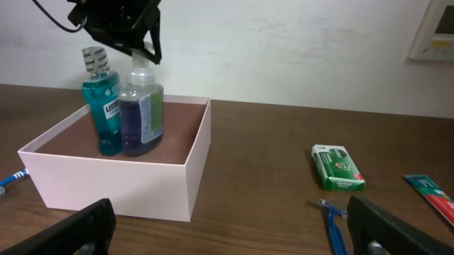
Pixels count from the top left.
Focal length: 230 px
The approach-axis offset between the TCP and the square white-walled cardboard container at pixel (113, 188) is 0.138 m.
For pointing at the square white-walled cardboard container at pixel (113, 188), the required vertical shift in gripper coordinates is down.
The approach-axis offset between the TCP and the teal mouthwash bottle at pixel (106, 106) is 0.261 m.
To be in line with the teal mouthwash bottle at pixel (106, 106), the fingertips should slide 0.184 m left.
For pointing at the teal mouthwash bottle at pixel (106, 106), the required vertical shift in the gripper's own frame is down.
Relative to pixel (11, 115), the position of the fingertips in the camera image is lower.
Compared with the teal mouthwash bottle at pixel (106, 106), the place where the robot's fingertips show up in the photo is lower.
